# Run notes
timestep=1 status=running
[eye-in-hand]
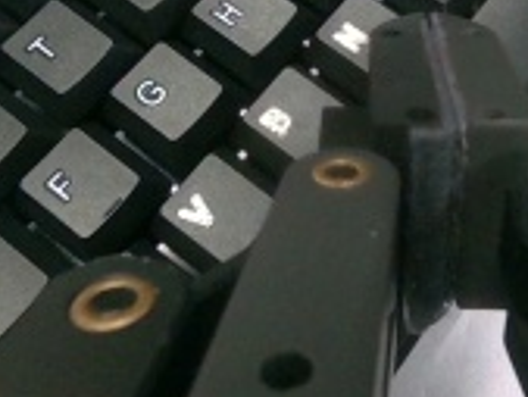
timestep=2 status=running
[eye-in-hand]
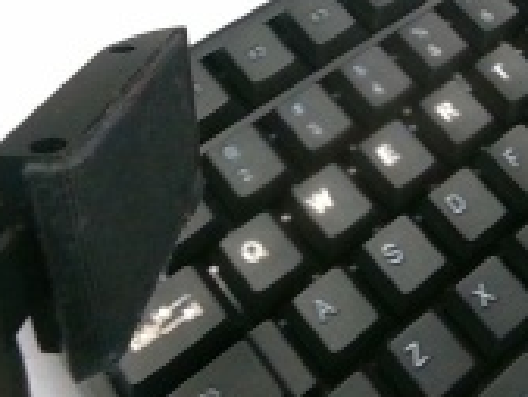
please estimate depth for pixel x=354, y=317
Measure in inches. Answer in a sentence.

Pixel x=354, y=317 sits 6 in from the camera.

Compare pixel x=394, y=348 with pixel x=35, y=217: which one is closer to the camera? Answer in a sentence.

Looking at pixel x=394, y=348 and pixel x=35, y=217, what sits nearer the lens is pixel x=35, y=217.

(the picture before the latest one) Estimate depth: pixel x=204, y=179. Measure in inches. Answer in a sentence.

Pixel x=204, y=179 lies at roughly 4 in from the camera.

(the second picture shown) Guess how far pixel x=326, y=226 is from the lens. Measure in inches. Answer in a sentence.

The range from the camera to pixel x=326, y=226 is 6 in.

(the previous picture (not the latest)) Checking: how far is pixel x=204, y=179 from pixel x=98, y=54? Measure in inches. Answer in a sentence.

Pixel x=204, y=179 and pixel x=98, y=54 sit about 1 in from each other.

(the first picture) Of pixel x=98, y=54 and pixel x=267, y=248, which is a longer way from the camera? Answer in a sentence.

When pixel x=98, y=54 and pixel x=267, y=248 are compared by camera distance, the farther is pixel x=98, y=54.

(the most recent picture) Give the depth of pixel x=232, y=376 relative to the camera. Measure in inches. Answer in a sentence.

The distance from the camera to pixel x=232, y=376 is 5 in.

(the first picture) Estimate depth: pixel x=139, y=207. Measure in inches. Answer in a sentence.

Pixel x=139, y=207 appears at a camera distance of 4 in.

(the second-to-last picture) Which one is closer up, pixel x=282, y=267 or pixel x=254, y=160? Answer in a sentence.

Between pixel x=254, y=160 and pixel x=282, y=267, the nearer to the camera turns out to be pixel x=282, y=267.

